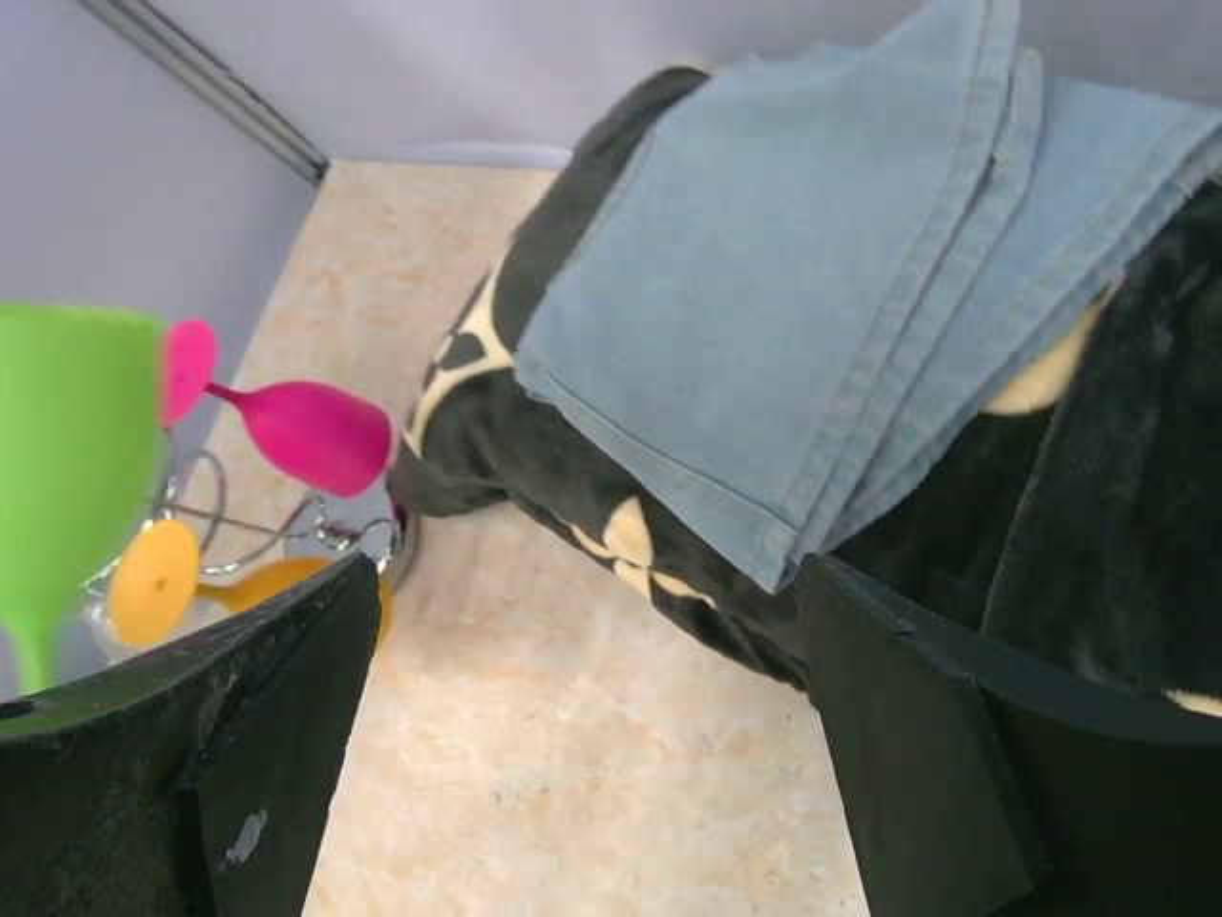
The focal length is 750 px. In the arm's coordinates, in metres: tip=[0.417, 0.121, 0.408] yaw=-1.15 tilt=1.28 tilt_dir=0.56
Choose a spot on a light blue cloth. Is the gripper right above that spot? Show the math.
Light blue cloth: pixel (846, 237)
Going straight down, the gripper lands at: (847, 698)
Offset right in the picture ≈ 0.048 m
Offset up in the picture ≈ 0.174 m
Picture right, in the arm's axes = (cos(yaw), sin(yaw)) = (cos(-1.15), sin(-1.15)) = (0.408, -0.913)
Picture up, in the arm's axes = (-sin(yaw), cos(yaw)) = (0.913, 0.408)
Move = offset right · picture right + offset up · picture up = 0.048 · (0.408, -0.913) + 0.174 · (0.913, 0.408) = (0.178, 0.027) m
New position = tip + move = (0.417, 0.121) + (0.178, 0.027) = (0.595, 0.148) m
Distance to move = √(0.178² + 0.027²) = 0.180 m
Lined up (within 0.02 m)? 0.180 ≥ 0.02, so no
